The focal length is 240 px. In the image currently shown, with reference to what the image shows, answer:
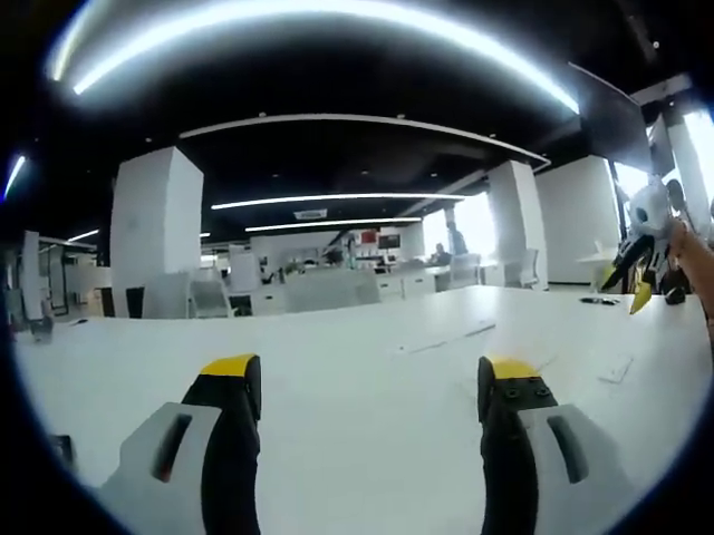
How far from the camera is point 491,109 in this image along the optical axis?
2187 mm

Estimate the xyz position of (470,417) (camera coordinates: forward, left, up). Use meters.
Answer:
(0.224, -0.128, -0.192)

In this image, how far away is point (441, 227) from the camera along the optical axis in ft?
16.550

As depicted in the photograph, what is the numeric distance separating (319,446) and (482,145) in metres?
3.973

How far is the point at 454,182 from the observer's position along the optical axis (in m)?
4.397

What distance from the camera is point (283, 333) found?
768 millimetres

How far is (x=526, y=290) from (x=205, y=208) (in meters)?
5.237

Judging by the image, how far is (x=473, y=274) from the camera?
2.720 m

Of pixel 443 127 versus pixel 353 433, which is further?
pixel 443 127

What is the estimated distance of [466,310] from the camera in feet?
2.574

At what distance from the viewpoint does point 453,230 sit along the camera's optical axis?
4654mm

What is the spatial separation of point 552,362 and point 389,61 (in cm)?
241.8

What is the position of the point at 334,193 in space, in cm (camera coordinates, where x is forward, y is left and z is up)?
(443.5, 61.4, 131.0)

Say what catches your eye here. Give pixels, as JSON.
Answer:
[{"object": "large white square pillar", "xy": [155, 229]}]

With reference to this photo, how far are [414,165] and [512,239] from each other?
213.9 cm

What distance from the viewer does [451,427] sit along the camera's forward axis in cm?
21.5

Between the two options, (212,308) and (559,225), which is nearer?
(212,308)

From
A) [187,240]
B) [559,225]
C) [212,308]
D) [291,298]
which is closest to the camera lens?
[291,298]
